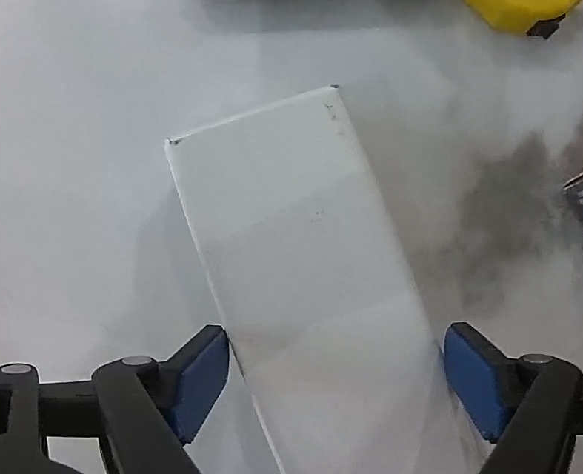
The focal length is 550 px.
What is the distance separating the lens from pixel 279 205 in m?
0.146

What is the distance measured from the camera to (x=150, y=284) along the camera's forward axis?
18.4 cm

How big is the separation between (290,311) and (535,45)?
6.16 inches

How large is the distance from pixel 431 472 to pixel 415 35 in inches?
6.20

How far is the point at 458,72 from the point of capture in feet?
0.661

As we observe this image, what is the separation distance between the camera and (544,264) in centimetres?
19.4

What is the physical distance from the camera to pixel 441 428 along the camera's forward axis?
133mm

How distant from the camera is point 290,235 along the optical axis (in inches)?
5.68

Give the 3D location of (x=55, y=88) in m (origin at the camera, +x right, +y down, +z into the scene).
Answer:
(-0.090, -0.054, 0.190)

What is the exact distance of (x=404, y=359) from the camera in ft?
0.444

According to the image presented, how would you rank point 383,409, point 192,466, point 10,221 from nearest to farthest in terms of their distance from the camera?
point 192,466, point 383,409, point 10,221

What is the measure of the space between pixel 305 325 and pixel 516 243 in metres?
0.099

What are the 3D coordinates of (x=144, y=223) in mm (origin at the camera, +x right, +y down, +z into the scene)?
(-51, -4, 187)

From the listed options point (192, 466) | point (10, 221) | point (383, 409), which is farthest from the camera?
point (10, 221)

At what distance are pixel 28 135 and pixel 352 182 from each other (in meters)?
0.124

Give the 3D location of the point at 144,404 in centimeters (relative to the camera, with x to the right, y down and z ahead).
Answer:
(-2.5, 2.8, 8.7)

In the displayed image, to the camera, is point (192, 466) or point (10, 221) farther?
point (10, 221)

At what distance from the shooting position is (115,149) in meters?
0.189

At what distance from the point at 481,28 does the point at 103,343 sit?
0.188 m

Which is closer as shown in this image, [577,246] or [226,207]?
[226,207]

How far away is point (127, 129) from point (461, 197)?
124 mm

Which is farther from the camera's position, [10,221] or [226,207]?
[10,221]

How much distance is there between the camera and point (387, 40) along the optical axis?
0.201 meters
